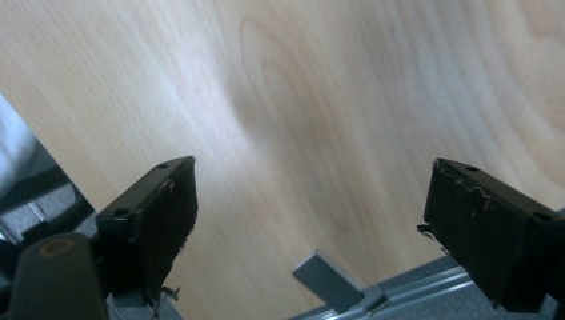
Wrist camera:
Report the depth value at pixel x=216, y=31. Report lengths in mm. 137 mm
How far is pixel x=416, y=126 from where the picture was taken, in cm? 15.2 cm
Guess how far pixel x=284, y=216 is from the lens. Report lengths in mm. 170 mm
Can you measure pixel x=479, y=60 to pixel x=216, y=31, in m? 0.128 m
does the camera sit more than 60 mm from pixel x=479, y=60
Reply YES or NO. YES
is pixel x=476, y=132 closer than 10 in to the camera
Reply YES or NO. YES
